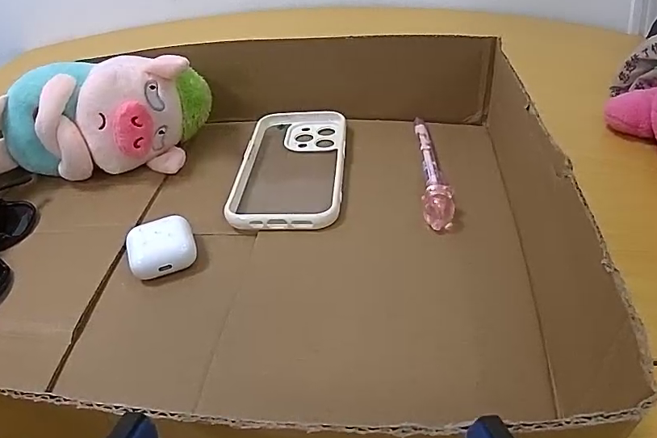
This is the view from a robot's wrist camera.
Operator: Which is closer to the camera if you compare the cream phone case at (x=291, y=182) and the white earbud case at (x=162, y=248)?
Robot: white earbud case
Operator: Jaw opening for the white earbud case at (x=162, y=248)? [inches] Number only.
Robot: 1.8
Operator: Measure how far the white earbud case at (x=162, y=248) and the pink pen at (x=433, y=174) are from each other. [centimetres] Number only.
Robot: 18.6
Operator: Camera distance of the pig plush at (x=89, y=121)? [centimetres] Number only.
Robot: 34.0
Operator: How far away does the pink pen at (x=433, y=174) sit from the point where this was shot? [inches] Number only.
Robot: 13.0
